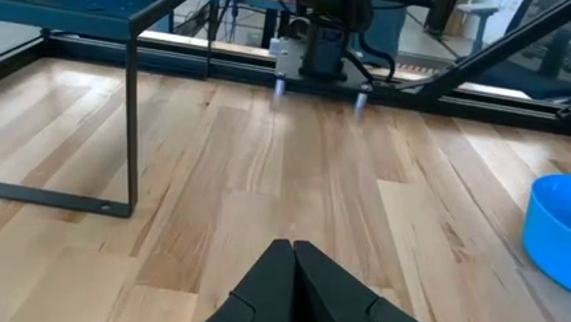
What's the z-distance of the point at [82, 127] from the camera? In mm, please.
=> 394 mm
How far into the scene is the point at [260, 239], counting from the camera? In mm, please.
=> 296 mm
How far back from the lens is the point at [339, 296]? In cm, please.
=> 7.4 cm
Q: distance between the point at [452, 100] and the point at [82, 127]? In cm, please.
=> 45.9 cm
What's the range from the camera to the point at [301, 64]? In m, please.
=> 0.600 m
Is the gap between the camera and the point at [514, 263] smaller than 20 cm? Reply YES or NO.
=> NO
